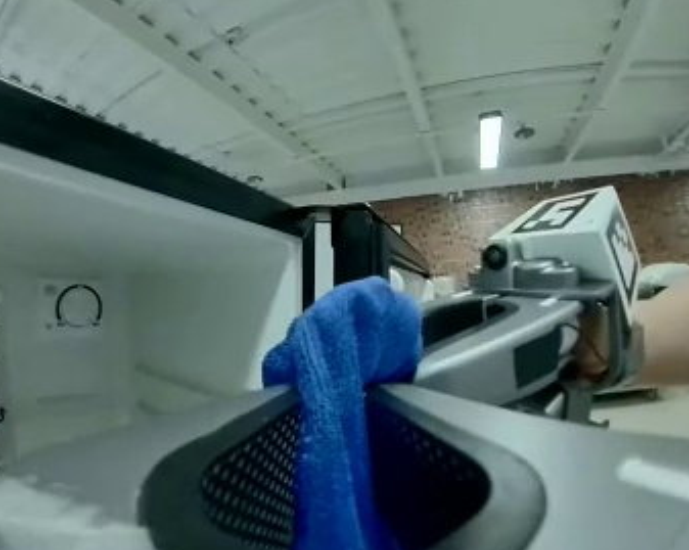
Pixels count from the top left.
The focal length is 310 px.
Q1. Depth estimate for the point at (103, 62), please.
A. 1.7 meters
B. 2.4 meters
A1. A

Q2. How far away from the viewer does the point at (242, 15) sit?
A. 3.0 meters
B. 1.5 meters
C. 0.4 meters
D. 0.8 meters
A2. B

Q3. Depth of the point at (458, 142) from the viewer?
A. 3.3 meters
B. 1.5 meters
A3. A

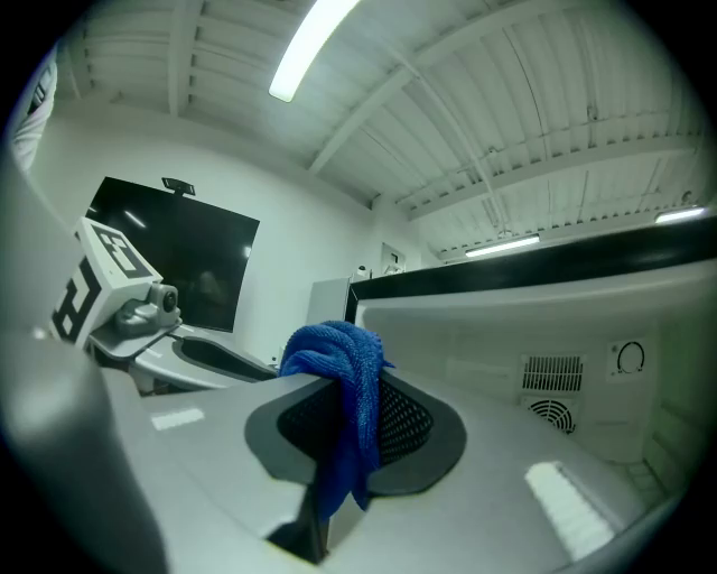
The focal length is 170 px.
Q4. Depth estimate for the point at (407, 165), please.
A. 3.0 meters
B. 5.4 meters
C. 1.7 meters
D. 1.0 meters
A4. C

Q5. How far away from the viewer does the point at (306, 132) sit?
A. 2.0 meters
B. 1.4 meters
C. 2.8 meters
D. 3.9 meters
A5. B

Q6. Depth of the point at (322, 216) from the viewer?
A. 7.3 meters
B. 0.9 meters
C. 1.8 meters
D. 3.6 meters
A6. C

